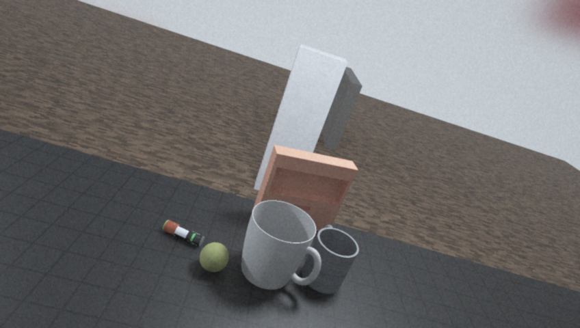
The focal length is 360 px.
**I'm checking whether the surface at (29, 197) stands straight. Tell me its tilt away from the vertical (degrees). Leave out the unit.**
90

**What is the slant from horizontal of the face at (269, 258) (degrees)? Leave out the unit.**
87

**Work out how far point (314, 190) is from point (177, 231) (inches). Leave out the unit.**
10

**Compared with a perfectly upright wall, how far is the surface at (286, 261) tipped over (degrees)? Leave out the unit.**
3

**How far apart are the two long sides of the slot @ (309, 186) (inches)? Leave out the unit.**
2

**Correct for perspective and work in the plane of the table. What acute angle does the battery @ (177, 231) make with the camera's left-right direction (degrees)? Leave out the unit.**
16

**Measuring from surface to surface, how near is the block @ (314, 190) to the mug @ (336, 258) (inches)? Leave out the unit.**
2

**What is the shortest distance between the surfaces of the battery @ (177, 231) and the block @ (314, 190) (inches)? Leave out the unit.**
5

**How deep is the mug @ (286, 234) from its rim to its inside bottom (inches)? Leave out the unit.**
4

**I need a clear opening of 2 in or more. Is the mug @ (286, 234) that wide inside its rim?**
yes

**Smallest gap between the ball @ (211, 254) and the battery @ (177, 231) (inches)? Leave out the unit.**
1

